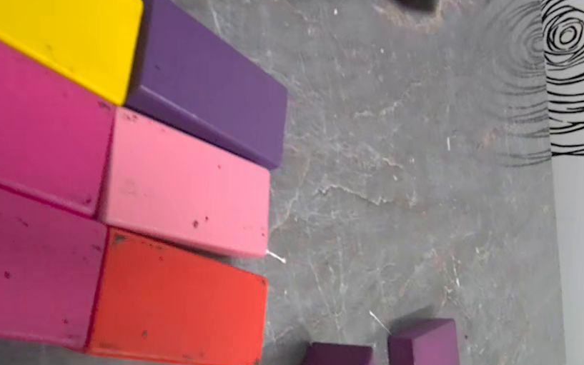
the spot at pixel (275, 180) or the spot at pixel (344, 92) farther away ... The spot at pixel (344, 92).
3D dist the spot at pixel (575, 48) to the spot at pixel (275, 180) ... 63 cm.
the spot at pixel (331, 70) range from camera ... 24 cm.
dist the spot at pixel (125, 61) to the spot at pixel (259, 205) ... 6 cm.
